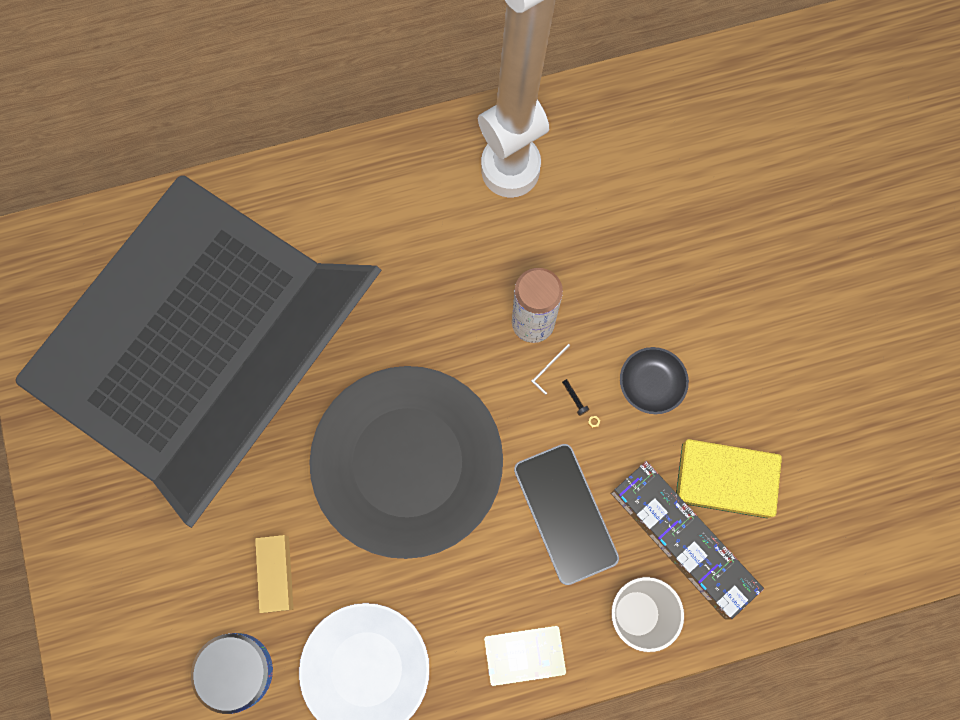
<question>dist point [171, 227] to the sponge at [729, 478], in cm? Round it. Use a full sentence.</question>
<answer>A string stretched from point [171, 227] to the sponge at [729, 478] would measure 74 centimetres.</answer>
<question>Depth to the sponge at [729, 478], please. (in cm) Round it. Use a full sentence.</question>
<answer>From the viewpoint of this photo, the sponge at [729, 478] is 115 centimetres away.</answer>
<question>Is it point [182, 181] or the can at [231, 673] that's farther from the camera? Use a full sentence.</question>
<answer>Depth comparison of point [182, 181] and the can at [231, 673]: the farther is point [182, 181].</answer>
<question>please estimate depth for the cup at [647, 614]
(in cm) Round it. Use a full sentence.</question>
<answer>The camera is separated from the cup at [647, 614] by 114 centimetres.</answer>
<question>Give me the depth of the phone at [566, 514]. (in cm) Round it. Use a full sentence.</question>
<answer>The distance from the camera to the phone at [566, 514] is 116 centimetres.</answer>
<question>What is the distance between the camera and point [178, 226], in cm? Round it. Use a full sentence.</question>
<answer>Measured from the camera, point [178, 226] is 124 centimetres away.</answer>
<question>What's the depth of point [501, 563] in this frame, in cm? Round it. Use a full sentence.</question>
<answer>In this image, the depth of point [501, 563] is roughly 115 centimetres.</answer>
